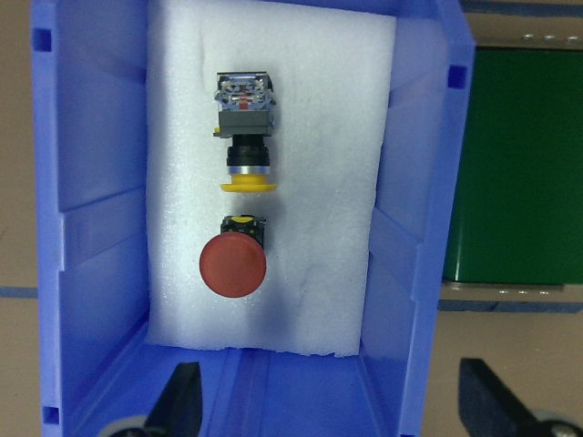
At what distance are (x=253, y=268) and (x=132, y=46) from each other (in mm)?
164

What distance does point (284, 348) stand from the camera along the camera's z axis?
33.0cm

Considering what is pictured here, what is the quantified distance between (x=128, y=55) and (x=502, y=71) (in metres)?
0.233

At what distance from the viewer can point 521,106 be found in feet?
0.865

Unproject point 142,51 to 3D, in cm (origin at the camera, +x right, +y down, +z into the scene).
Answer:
(-10.3, -11.5, 28.6)

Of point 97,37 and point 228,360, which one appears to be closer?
point 97,37

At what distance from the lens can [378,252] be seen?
11.30 inches

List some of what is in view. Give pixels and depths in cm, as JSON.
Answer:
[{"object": "red-capped button", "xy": [233, 266], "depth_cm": 23.8}, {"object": "yellow-capped button", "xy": [249, 184], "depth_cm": 27.8}]

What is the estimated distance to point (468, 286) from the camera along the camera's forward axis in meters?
0.283

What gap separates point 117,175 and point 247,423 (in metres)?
0.173

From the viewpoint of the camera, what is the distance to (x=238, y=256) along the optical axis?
0.780ft

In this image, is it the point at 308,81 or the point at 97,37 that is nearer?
the point at 97,37

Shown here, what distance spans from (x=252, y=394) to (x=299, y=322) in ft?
0.215

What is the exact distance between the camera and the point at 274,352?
335mm

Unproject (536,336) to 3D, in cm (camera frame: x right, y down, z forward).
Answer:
(21.2, 10.1, 36.8)

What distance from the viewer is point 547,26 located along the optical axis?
323mm

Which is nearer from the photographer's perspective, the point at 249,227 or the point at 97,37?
the point at 97,37

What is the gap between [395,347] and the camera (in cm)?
24.1
